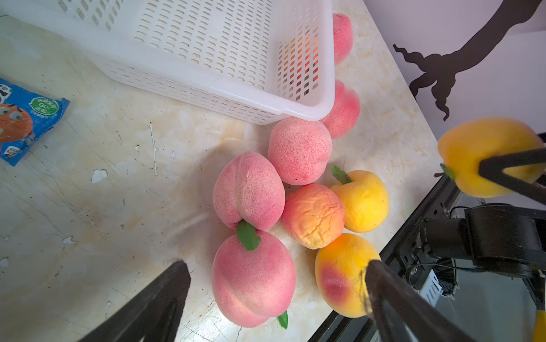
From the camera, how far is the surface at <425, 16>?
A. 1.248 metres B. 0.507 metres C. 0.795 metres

B.

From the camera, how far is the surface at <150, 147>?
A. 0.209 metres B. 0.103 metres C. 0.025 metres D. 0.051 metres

A.

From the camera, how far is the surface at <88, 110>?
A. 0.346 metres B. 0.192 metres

B.

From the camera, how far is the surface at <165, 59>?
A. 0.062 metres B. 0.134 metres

B.

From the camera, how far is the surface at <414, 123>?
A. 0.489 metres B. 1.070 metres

A.

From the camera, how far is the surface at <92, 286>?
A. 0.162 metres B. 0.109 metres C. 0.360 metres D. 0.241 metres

A.

